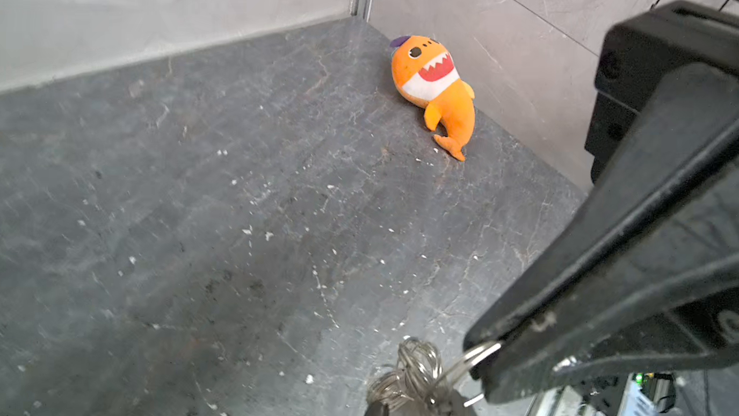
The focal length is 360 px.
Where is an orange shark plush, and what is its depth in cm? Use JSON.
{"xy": [427, 80], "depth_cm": 62.6}
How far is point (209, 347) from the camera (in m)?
0.35
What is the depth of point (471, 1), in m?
0.72
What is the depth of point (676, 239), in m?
0.07
